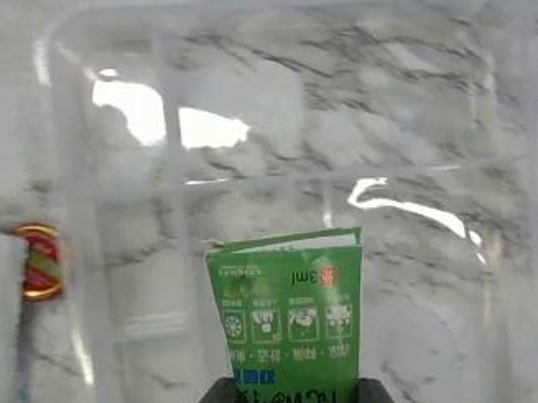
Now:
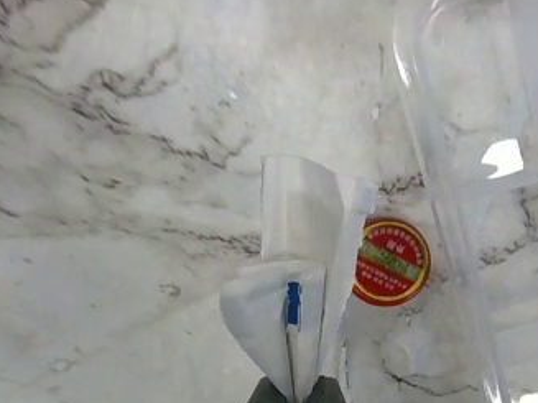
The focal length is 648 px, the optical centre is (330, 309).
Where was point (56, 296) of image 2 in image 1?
out of view
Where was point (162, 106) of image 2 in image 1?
out of view
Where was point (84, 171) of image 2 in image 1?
out of view
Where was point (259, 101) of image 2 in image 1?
out of view
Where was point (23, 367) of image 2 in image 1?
out of view
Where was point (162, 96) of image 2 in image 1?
out of view
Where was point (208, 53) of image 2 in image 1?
out of view
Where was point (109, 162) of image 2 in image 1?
out of view
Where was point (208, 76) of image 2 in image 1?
out of view
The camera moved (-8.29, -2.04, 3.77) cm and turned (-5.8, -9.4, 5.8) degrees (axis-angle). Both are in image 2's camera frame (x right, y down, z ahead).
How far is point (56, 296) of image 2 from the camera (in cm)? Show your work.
Same point in image 1: out of view, so can't triangulate
Depth by eye ≈ 19.9 cm
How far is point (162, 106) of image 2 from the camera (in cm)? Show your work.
Same point in image 1: out of view, so can't triangulate
Depth by eye ≈ 18.5 cm
